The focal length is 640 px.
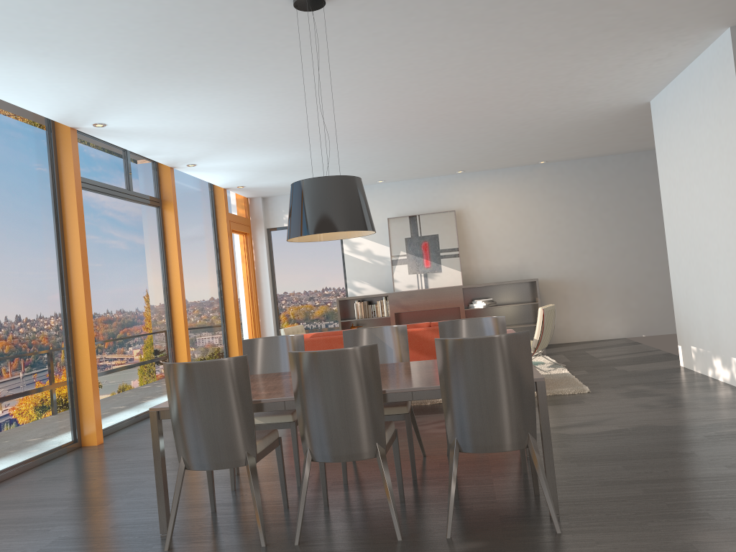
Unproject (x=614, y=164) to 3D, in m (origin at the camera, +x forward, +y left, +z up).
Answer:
(10.98, -4.25, 1.82)

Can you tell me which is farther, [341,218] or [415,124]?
[415,124]

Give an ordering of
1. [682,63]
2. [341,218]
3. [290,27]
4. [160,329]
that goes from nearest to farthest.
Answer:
[341,218]
[290,27]
[682,63]
[160,329]

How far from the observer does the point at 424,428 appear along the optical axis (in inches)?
219

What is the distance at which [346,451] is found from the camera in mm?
3239

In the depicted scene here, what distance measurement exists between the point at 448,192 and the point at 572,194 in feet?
7.03

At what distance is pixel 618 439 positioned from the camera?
15.0 ft

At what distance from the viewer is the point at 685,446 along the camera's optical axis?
13.9ft

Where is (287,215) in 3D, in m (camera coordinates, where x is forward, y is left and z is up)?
(11.78, 1.49, 1.01)

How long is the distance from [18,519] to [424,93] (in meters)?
4.95

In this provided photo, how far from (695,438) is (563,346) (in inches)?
248

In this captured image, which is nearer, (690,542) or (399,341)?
(690,542)

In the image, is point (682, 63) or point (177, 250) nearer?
point (682, 63)

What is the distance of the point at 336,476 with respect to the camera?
4.36 metres

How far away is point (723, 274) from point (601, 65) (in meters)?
2.28

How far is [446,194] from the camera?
11.4 meters

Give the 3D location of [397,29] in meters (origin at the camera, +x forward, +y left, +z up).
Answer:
(4.73, -0.22, 1.79)

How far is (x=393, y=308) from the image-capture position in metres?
10.8

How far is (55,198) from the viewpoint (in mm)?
6268

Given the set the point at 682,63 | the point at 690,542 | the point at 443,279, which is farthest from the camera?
the point at 443,279

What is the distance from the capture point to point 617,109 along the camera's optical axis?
782cm

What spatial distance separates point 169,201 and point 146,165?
549 millimetres

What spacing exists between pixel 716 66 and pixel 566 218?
17.9 feet
